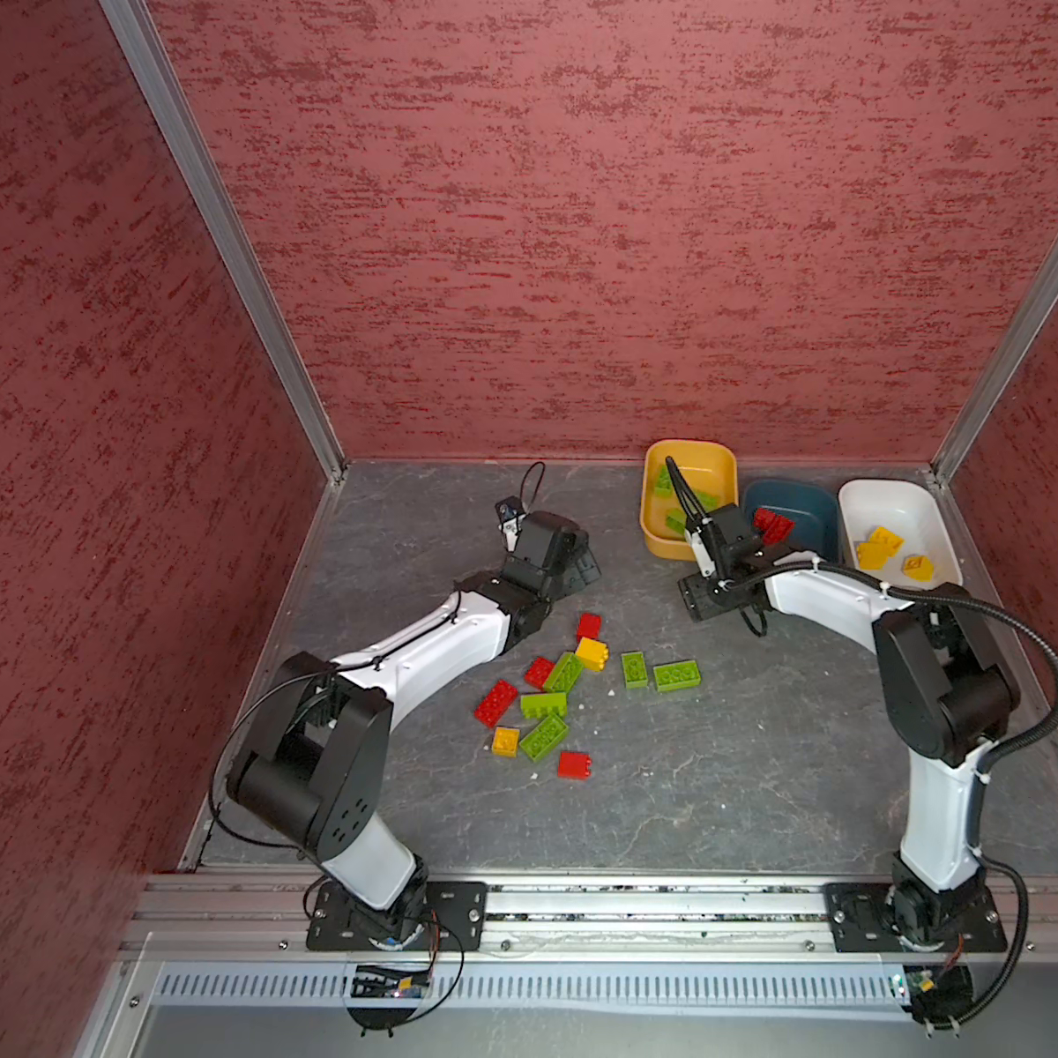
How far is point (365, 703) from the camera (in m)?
0.460
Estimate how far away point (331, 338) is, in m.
1.062
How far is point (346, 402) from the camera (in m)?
1.164
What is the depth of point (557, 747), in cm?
88.5
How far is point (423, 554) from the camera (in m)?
1.104
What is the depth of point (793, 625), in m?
1.018
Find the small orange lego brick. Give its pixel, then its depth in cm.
(505, 742), 88.3 cm
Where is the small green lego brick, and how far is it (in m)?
(635, 667), 0.947 m
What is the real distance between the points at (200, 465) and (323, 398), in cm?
33.3
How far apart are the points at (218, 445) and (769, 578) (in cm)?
77.9
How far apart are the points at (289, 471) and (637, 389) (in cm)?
62.8
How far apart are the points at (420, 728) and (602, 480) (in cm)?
54.8
